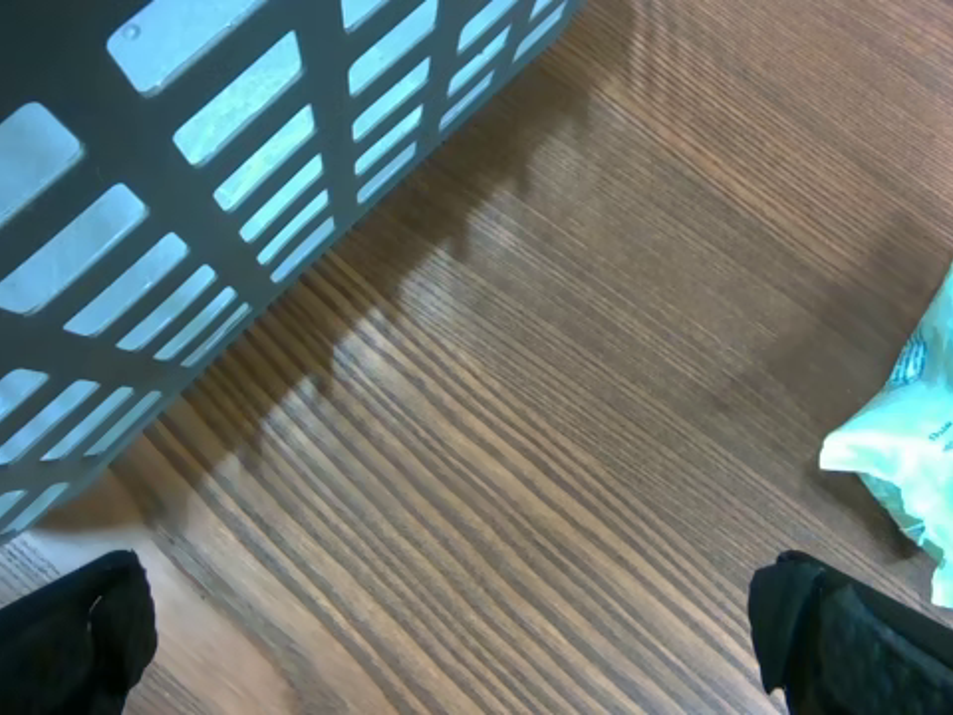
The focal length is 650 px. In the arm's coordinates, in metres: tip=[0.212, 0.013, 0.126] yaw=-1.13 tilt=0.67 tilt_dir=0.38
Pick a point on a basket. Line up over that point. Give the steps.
Basket: pixel (124, 237)
Spot straight below the gripper: (439, 534)
Offset right in the image ≈ -0.058 m
Offset up in the image ≈ 0.057 m
Image right, in the arm's axes = (cos(yaw), sin(yaw)) = (cos(-1.13), sin(-1.13)) = (0.427, -0.904)
Image up, in the arm's axes = (-sin(yaw), cos(yaw)) = (0.904, 0.427)
Move = offset right · image right + offset up · image up = -0.058 · (0.427, -0.904) + 0.057 · (0.904, 0.427) = (0.027, 0.077) m
Goal = tip + move = (0.212, 0.013) + (0.027, 0.077) = (0.239, 0.090) m
Length of the move = √(0.027² + 0.077²) = 0.082 m
Lined up before the move (within 0.02 m)? 0.082 ≥ 0.02, so no
